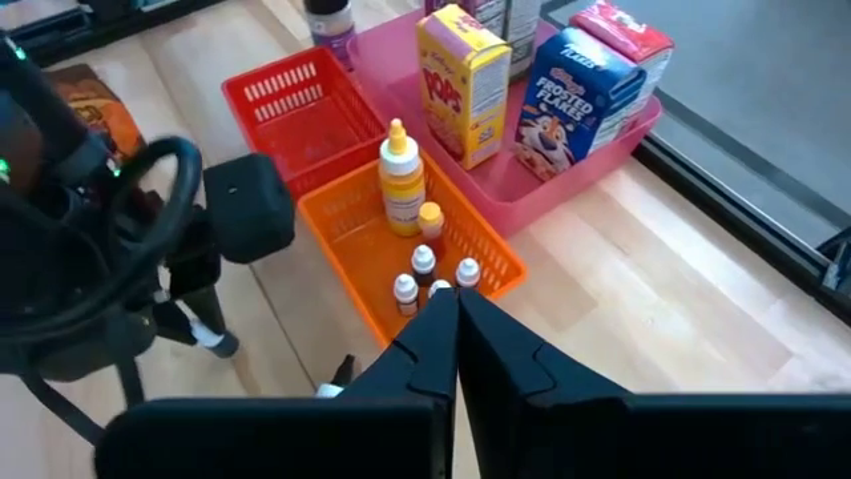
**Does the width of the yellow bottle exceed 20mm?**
Yep

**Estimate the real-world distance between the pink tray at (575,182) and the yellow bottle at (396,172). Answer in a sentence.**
Going straight from the pink tray to the yellow bottle covers 157mm.

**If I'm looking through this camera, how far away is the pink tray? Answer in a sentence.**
In this image, the depth of the pink tray is roughly 365mm.

